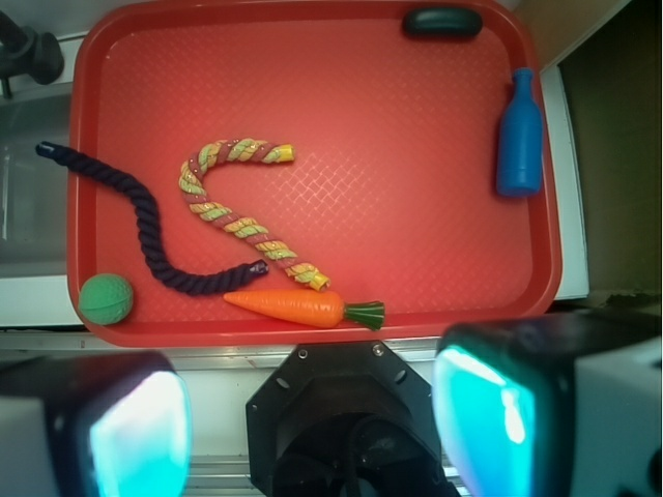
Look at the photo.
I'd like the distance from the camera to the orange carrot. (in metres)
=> 0.275 m
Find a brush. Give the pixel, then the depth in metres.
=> I can't tell, because I don't see any brush.
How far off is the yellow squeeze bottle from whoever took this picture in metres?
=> I'd need a view that shows the yellow squeeze bottle, and this one doesn't.
